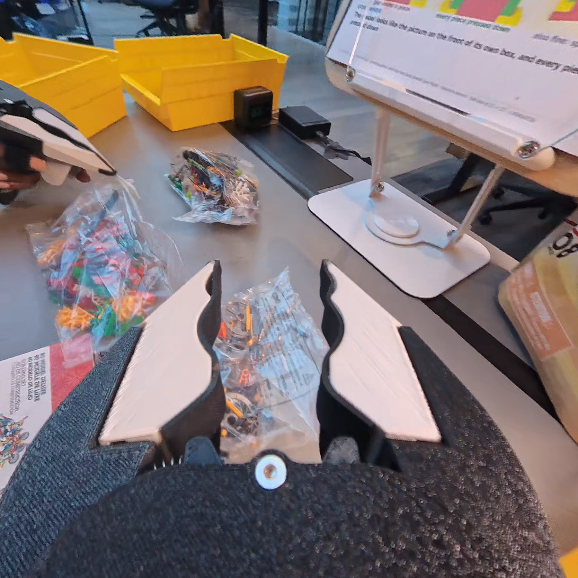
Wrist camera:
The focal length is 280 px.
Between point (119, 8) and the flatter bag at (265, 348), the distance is 670.9 centimeters.
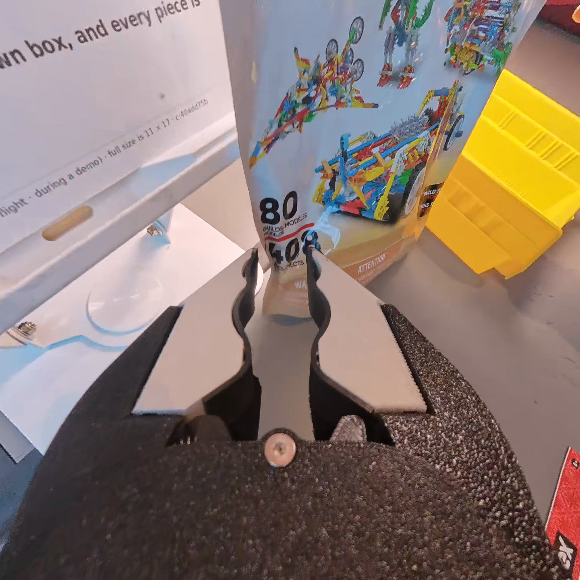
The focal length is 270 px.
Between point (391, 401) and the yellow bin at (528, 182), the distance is 49.4 centimeters.
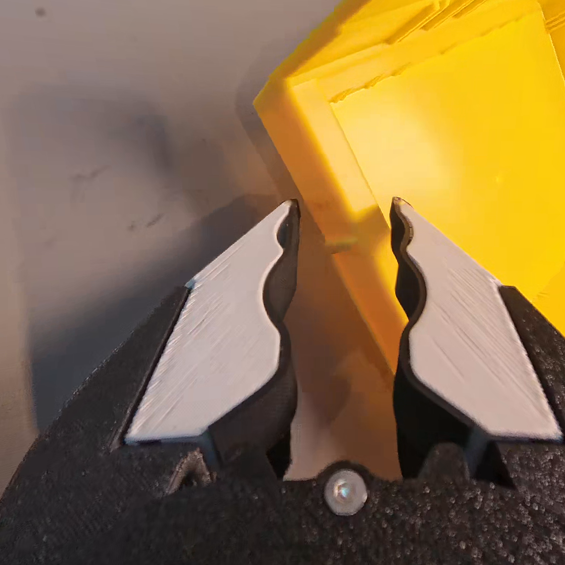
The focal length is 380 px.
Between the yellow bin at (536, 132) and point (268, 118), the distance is 22.3 centimeters.
